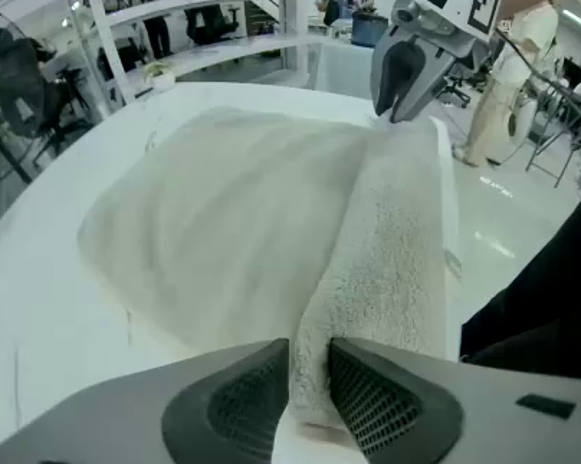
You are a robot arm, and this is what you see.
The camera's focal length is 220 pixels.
Subtracting the depth of the spot at (259,276) from that of the spot at (180,104) gives 8.9 inches.
Subtracting the depth of the spot at (268,285) from that of the spot at (455,92) gives 81.6 inches.
Subtracting the depth of the spot at (305,183) from that of the spot at (191,86) gives 9.1 inches.
